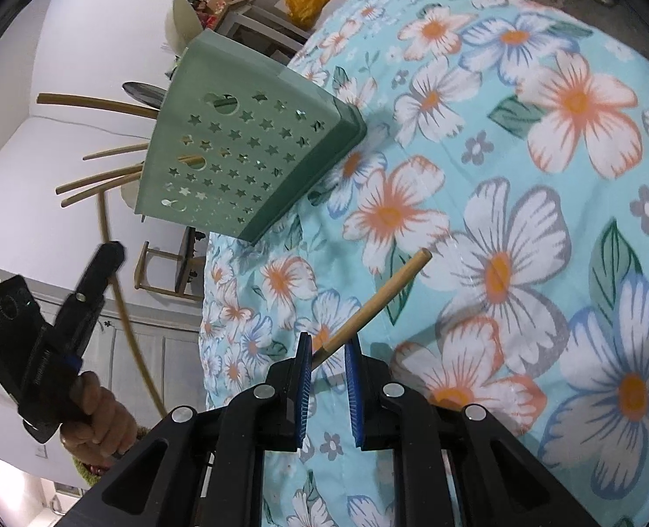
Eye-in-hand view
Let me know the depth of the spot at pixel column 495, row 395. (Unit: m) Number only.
0.079

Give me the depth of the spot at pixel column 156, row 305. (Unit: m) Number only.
1.573

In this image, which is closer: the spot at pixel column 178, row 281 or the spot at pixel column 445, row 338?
spot at pixel column 445, row 338

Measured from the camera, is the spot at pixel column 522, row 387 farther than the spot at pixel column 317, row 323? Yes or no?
No.

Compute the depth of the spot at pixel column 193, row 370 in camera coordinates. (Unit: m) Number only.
1.728

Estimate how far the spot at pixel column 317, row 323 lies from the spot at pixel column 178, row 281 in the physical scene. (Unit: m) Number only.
1.626

